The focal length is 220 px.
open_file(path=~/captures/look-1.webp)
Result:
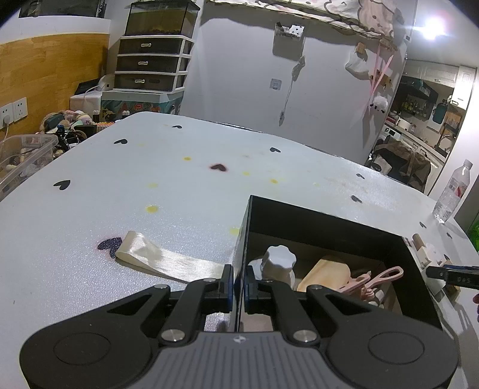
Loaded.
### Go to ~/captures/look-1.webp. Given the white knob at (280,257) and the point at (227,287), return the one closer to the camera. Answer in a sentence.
Of the white knob at (280,257) and the point at (227,287), nearest the camera position is the point at (227,287).

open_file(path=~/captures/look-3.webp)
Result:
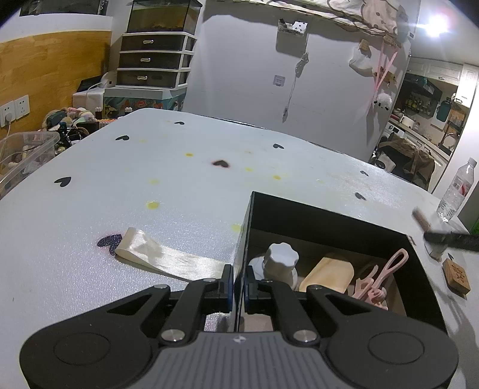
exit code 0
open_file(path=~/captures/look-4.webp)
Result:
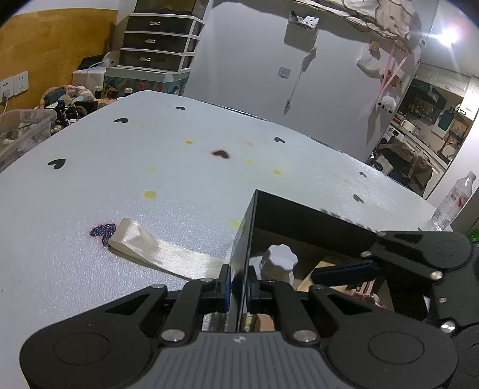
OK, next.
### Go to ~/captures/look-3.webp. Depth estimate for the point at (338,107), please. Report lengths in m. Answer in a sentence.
From the lens, the point at (338,107) is about 1.015 metres away.

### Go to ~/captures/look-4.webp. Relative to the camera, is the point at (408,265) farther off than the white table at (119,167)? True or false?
False.

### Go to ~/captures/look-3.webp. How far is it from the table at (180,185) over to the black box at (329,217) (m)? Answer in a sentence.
From the table at (180,185) to the black box at (329,217) it is 0.204 metres.

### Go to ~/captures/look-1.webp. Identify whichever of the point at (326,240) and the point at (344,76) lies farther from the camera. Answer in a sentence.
Ranking the point at (326,240) and the point at (344,76) by depth, the farther comes out as the point at (344,76).

